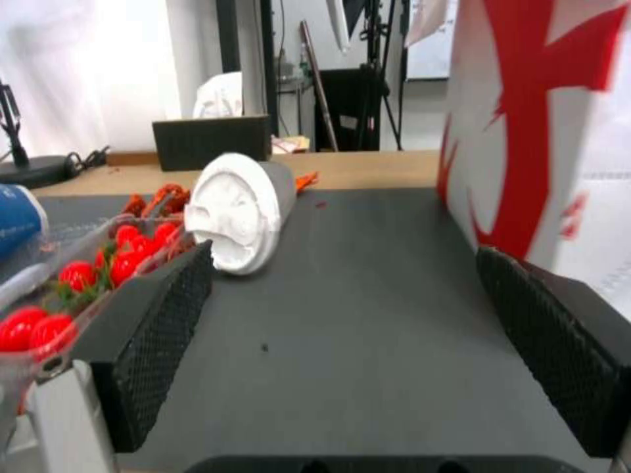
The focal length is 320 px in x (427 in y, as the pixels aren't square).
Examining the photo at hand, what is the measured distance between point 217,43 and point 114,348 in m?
0.994

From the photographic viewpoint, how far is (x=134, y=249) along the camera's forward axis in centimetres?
31.1

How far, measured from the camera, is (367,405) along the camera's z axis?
19.7cm

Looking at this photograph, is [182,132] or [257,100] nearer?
[182,132]

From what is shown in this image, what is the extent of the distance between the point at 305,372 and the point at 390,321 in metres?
0.078

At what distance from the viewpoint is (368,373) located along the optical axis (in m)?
0.217

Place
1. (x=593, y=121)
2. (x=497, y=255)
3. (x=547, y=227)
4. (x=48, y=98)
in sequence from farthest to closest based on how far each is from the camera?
(x=48, y=98) > (x=547, y=227) > (x=593, y=121) > (x=497, y=255)

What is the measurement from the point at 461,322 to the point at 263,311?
16.1 centimetres

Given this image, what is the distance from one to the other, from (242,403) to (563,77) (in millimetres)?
243

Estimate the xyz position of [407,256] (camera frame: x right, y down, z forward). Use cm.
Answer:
(9.5, 1.5, 33.9)

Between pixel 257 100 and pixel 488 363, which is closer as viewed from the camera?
pixel 488 363

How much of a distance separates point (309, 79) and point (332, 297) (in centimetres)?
230.2

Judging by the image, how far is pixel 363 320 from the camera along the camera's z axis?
0.856 feet

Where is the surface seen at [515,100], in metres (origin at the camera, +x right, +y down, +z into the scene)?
(0.141, -0.073, 0.226)

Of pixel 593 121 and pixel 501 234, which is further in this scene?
pixel 501 234

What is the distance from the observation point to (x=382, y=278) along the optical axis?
0.309m

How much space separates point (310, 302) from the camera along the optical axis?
28.5 centimetres

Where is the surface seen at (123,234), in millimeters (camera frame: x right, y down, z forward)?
(-215, -3, 352)

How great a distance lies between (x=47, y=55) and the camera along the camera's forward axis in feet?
2.431

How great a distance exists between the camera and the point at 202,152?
2.199ft

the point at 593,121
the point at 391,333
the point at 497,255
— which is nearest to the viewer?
the point at 497,255

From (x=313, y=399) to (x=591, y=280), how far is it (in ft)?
0.589

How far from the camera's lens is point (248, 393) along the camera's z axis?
21.0cm
